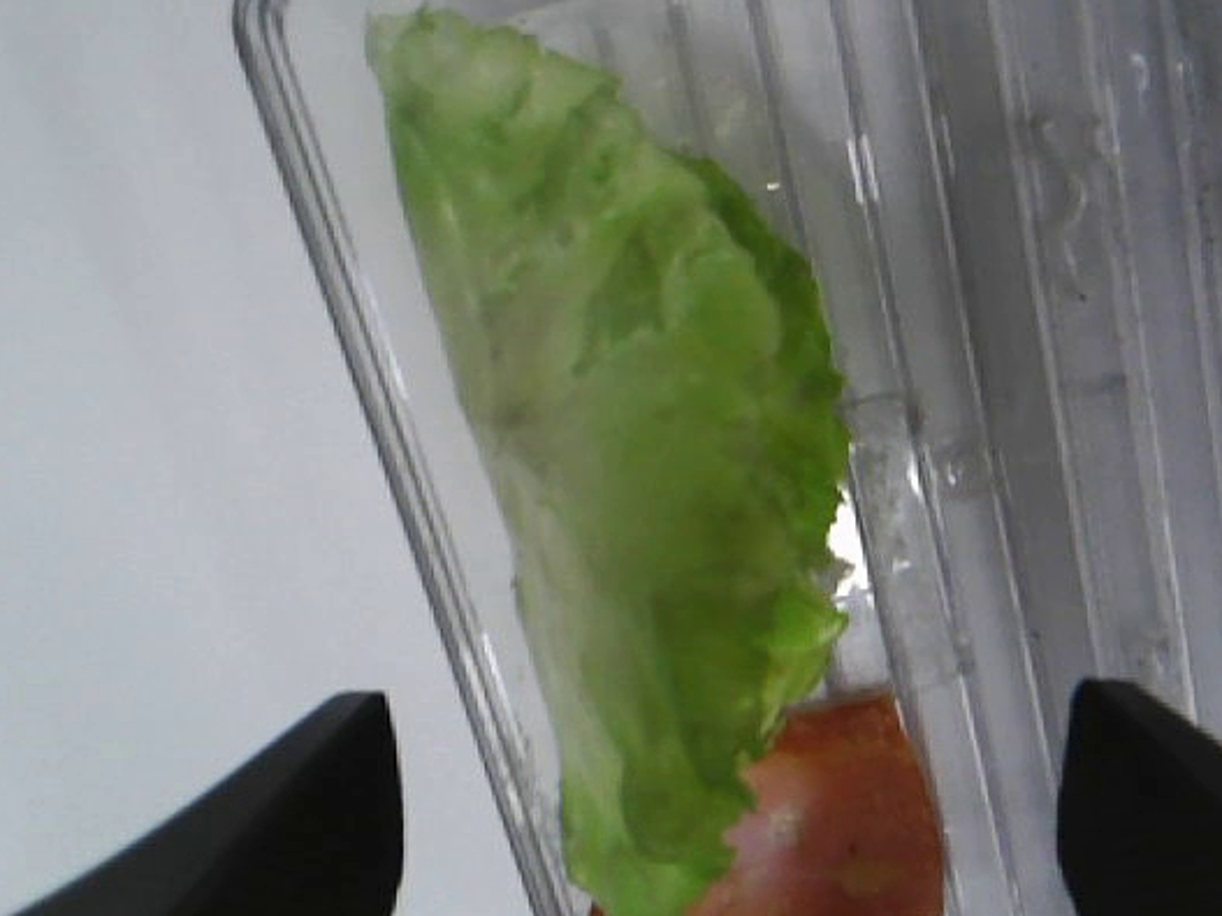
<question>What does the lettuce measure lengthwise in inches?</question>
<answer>3.3</answer>
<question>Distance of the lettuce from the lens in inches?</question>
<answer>4.7</answer>
